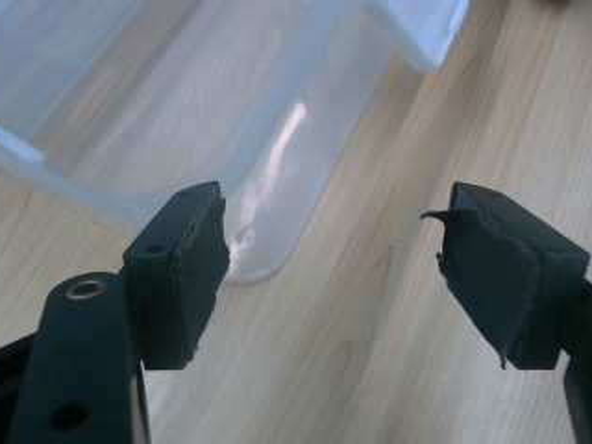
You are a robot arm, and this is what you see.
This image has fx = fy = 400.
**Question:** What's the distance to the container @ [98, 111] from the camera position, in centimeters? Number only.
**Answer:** 28.6

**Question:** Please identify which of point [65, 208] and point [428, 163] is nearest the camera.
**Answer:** point [428, 163]

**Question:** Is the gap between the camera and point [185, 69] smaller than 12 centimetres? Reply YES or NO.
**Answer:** NO

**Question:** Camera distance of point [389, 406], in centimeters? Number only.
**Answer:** 17.6

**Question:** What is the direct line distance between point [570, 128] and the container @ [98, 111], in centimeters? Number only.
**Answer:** 30.0

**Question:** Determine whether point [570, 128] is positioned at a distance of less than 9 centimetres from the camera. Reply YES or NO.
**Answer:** NO

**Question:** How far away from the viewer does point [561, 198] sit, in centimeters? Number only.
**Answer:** 20.0

